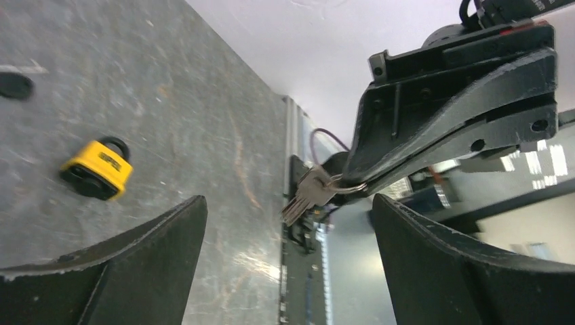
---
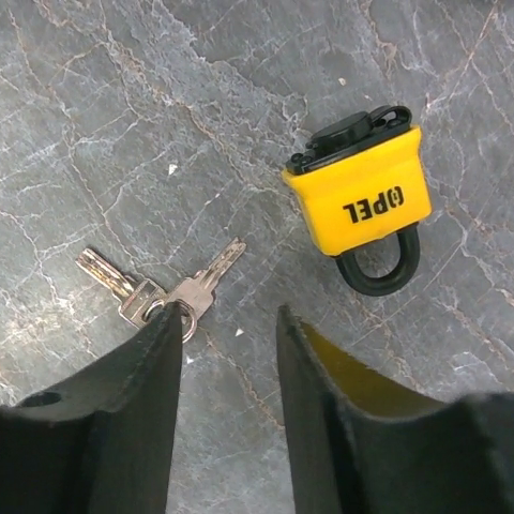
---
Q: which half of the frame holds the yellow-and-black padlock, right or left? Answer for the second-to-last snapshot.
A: left
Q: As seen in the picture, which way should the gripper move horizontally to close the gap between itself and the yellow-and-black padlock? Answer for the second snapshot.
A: right
